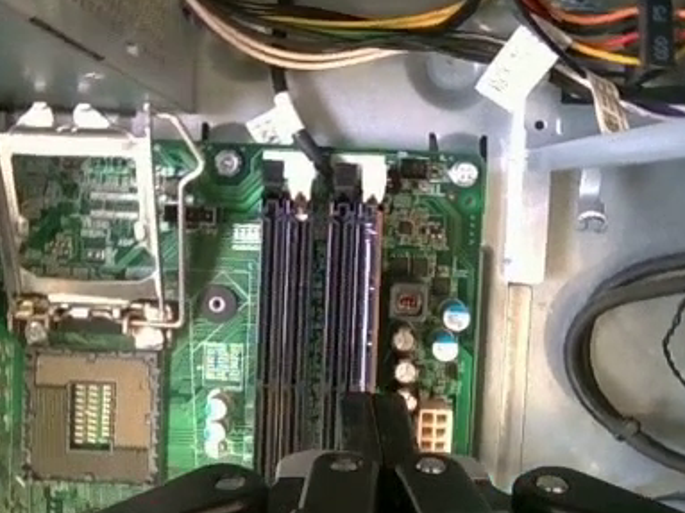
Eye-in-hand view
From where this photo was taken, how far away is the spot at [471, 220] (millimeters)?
217 mm
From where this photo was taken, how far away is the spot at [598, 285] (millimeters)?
234 mm
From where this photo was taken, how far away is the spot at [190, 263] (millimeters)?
215 mm
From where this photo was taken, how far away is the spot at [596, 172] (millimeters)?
210 mm
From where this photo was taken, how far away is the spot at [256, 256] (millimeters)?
216 mm
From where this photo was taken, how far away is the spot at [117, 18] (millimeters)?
138 mm
